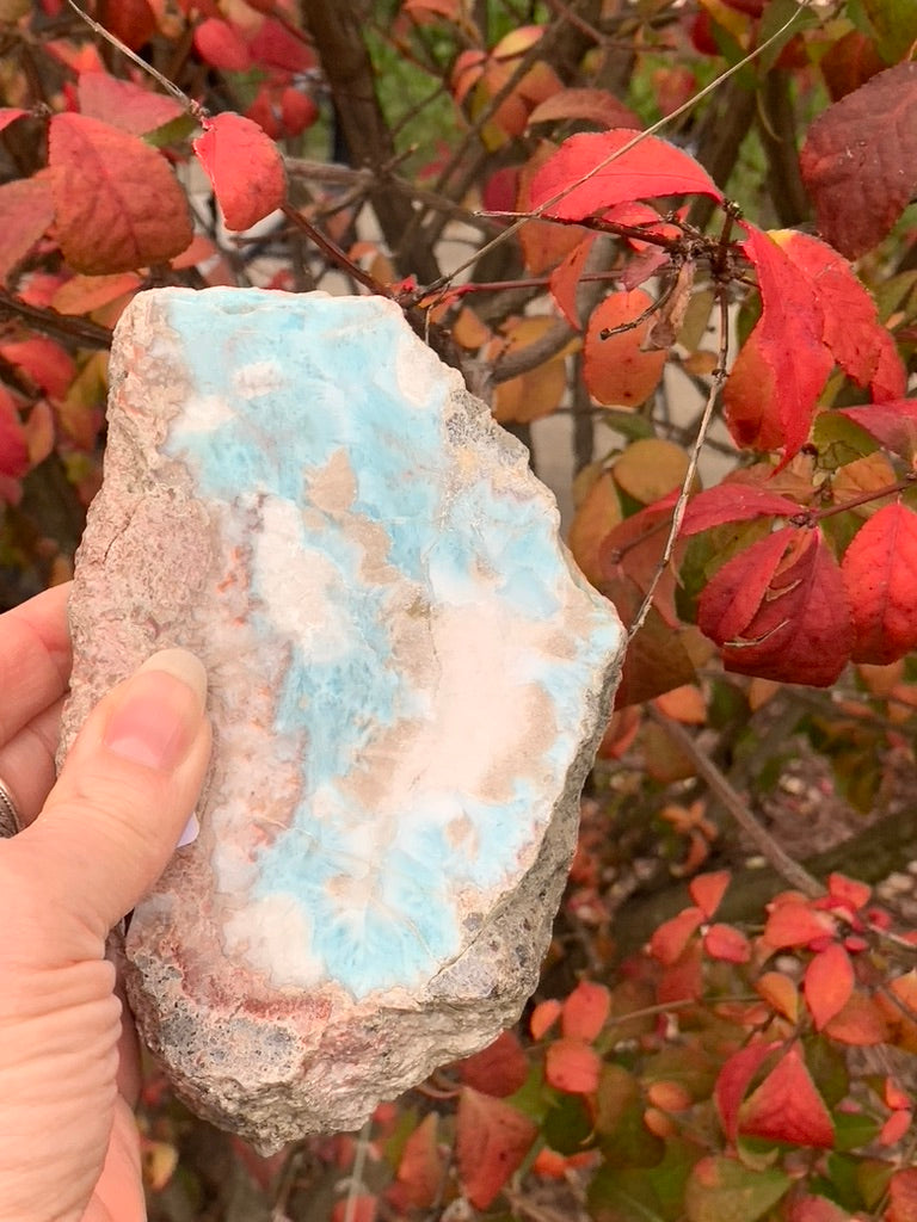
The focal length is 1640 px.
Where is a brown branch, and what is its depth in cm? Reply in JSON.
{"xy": [739, 807], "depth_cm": 46.2}
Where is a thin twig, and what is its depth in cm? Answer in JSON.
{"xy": [691, 470], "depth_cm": 31.9}
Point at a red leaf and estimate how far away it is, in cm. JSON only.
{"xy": [781, 322], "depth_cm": 29.7}
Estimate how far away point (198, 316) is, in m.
0.337
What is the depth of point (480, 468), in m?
0.344
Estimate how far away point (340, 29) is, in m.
0.483
